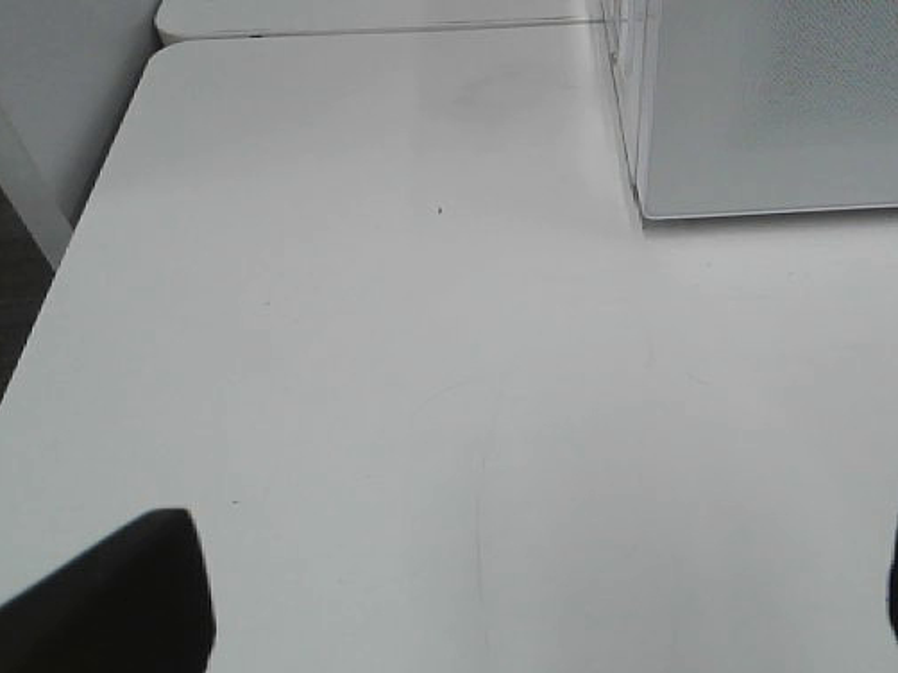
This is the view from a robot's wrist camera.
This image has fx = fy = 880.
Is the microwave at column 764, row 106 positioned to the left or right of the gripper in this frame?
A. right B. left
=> A.
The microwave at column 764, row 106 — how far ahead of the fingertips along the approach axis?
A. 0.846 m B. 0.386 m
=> B.
